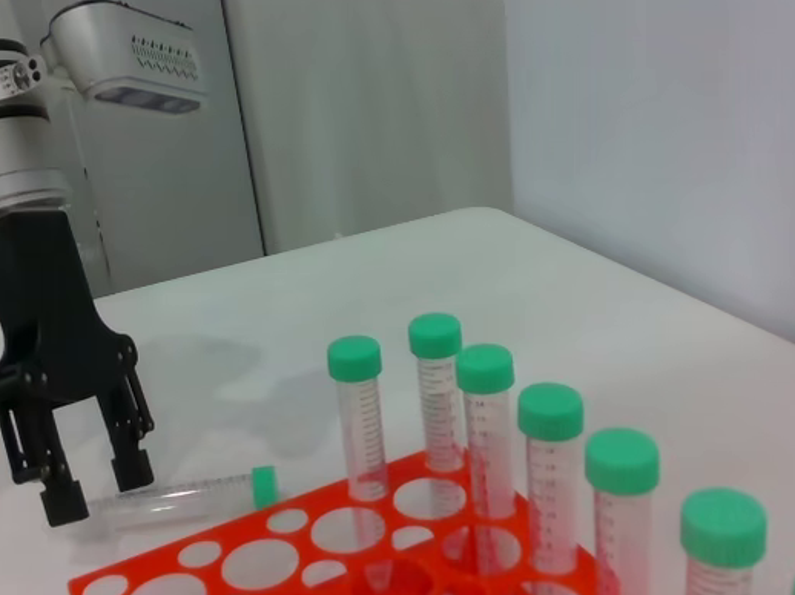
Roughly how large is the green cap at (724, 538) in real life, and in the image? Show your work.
Real size ≈ 2.0 cm
Edges: (724, 489), (724, 568)
Size in the image = 568 - 489 = 79 px
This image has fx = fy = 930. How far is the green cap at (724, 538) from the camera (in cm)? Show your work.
Depth = focal length × real size / size in the image = 930 × 2.0 / 79 = 23.5 cm
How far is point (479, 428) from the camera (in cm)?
28.9
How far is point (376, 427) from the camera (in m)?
0.310
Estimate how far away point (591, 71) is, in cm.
70.0
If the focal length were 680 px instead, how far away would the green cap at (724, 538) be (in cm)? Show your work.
Depth = focal length × real size / size in the image = 680 × 2.0 / 79 = 17.2 cm
